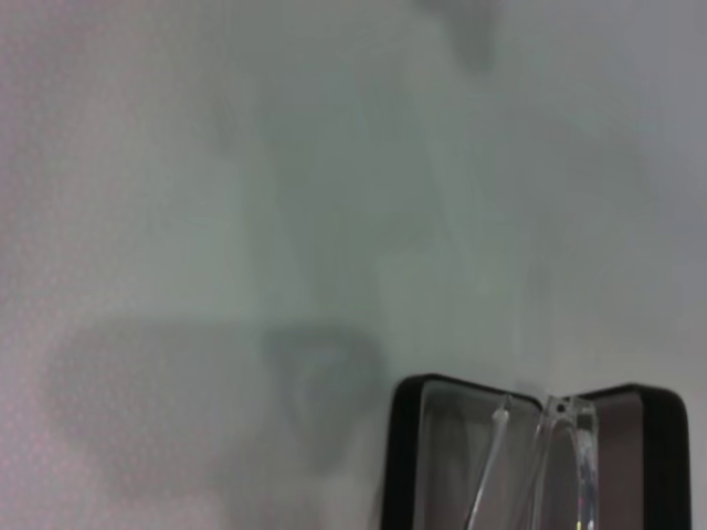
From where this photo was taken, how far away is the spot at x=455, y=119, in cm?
29.7
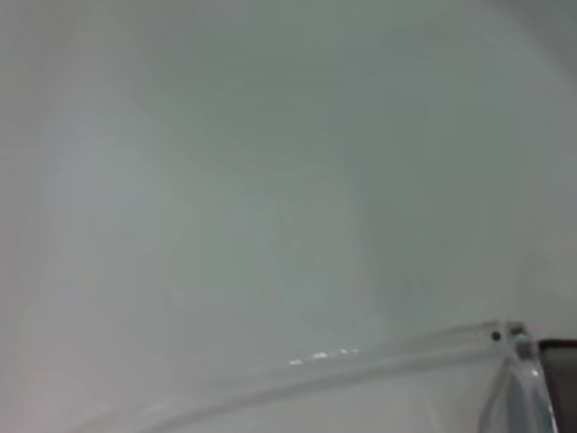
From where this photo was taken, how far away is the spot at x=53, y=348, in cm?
26.1
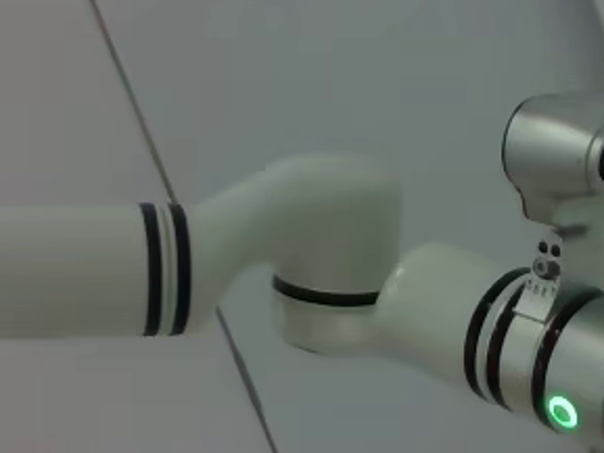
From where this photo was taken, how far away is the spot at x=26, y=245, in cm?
54.2
